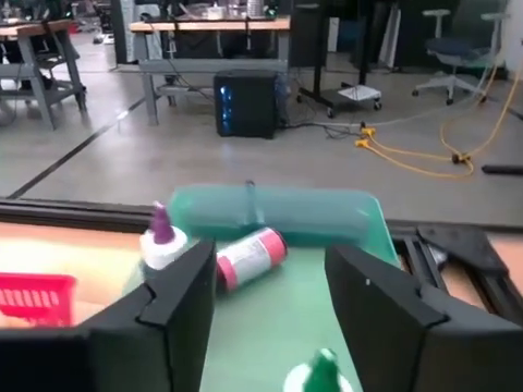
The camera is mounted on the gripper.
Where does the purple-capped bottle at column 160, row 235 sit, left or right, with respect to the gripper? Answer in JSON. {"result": "left"}
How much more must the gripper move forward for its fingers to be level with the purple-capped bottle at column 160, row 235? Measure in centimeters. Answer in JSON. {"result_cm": 10.2}
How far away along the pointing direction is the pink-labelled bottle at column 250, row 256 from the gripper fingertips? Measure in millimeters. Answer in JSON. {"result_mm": 176}
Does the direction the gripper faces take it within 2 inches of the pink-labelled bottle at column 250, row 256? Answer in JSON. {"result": false}
